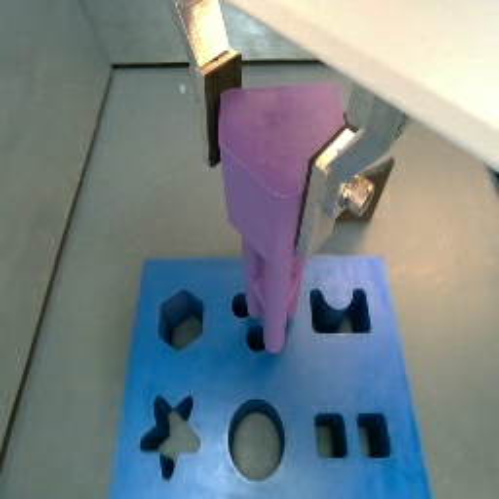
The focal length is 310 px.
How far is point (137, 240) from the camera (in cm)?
36.1
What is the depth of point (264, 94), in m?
0.158
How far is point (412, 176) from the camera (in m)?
0.390
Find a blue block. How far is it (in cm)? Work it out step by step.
Pixel: (353, 384)
Edges: (127, 378), (406, 378)
Size in pixels = 406 - 127 = 279 px
Physical size ~ 22.6 cm
Distance = focal length * physical size / size in pixels = 310 * 22.6 / 279 = 25.1 cm
